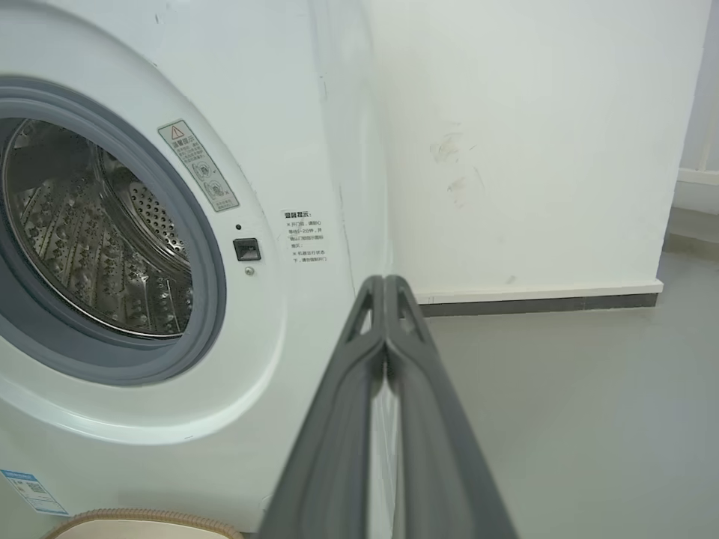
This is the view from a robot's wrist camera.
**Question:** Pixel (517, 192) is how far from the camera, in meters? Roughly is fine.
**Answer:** 0.87 m

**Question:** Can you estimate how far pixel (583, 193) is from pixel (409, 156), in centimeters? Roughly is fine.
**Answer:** 42 cm

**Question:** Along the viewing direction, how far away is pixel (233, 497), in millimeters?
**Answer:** 517 mm

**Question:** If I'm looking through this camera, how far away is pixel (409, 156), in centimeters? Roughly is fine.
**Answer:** 88 cm

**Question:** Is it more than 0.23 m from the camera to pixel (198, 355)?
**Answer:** yes

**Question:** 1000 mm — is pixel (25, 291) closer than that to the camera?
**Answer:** yes

